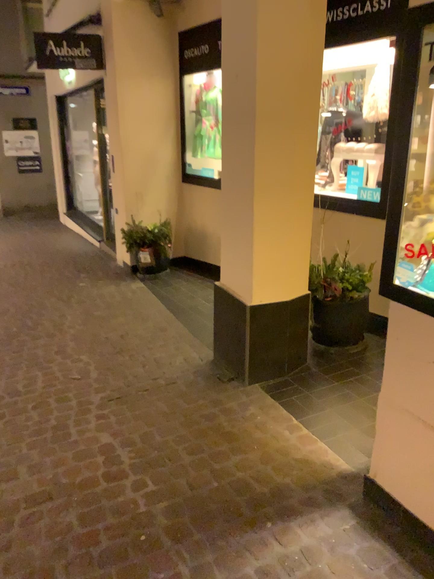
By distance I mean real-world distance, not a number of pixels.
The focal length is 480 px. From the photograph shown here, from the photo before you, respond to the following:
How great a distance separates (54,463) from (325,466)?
1.21m

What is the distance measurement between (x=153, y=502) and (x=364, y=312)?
182 centimetres

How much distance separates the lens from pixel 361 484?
1942 millimetres

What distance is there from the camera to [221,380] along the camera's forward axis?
2.90 metres

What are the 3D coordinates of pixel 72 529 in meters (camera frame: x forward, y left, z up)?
(1.78, 0.53, -0.91)

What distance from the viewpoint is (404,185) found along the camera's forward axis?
1530 mm

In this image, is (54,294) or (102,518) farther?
(54,294)

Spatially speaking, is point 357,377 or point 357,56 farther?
point 357,56

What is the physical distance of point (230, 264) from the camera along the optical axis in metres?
2.88

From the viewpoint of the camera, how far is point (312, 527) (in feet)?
5.71

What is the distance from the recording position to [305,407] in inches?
99.6

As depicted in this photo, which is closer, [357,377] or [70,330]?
[357,377]

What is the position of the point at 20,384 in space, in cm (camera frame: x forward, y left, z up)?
(299, 122, -63)

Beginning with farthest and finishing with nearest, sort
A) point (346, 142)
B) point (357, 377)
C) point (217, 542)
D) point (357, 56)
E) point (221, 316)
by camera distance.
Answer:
1. point (357, 56)
2. point (346, 142)
3. point (221, 316)
4. point (357, 377)
5. point (217, 542)

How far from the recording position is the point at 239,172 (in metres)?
2.67

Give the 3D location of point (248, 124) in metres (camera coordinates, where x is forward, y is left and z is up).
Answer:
(2.50, -0.17, 0.82)

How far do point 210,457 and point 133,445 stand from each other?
385mm

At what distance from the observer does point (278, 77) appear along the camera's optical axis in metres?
2.34

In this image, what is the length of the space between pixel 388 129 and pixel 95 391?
2.15 metres

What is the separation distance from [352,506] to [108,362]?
192 cm

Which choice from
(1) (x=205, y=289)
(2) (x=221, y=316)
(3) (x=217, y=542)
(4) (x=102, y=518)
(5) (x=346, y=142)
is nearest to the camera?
(3) (x=217, y=542)

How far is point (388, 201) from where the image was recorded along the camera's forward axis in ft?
5.19

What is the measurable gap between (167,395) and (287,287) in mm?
922
